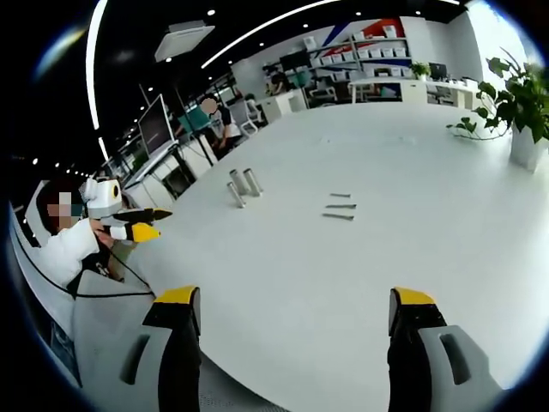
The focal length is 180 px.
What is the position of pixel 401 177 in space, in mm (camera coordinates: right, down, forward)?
(225, -64, 297)

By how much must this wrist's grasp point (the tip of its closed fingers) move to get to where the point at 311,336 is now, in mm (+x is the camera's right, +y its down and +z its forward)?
(24, 73, 35)

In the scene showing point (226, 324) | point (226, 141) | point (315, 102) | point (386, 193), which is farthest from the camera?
point (315, 102)

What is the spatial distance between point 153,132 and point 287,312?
0.96 m

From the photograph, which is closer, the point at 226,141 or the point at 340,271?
the point at 340,271

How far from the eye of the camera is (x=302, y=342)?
0.516ft

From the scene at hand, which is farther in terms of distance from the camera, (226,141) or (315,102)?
(315,102)

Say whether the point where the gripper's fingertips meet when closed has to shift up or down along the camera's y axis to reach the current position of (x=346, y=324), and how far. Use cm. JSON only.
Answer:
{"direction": "down", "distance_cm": 5.8}

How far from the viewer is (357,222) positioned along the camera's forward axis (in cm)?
25.9

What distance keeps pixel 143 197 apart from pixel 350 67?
532.9cm

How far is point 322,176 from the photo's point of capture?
0.38 meters

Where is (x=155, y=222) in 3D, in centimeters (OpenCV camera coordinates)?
(-45.2, 4.4, 52.2)

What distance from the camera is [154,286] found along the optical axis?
0.29m

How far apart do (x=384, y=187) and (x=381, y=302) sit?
0.21 m

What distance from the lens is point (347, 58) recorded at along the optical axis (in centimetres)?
342.0

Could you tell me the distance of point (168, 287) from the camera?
0.28 meters

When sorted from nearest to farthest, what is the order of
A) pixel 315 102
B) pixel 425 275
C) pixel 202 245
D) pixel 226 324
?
pixel 425 275, pixel 226 324, pixel 202 245, pixel 315 102

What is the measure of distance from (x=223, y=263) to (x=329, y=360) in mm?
220

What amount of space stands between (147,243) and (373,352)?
596 millimetres

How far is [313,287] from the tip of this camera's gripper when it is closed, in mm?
92

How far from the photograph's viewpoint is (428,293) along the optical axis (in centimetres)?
14.2

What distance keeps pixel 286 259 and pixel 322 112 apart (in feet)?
2.87

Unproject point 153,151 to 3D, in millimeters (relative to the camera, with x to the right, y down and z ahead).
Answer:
(-693, -311, 747)

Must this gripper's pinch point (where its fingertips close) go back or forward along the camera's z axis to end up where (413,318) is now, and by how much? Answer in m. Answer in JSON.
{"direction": "back", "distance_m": 0.084}

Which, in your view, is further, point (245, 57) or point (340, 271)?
point (245, 57)

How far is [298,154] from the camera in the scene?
1.670 ft

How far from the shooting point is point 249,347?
0.17 m
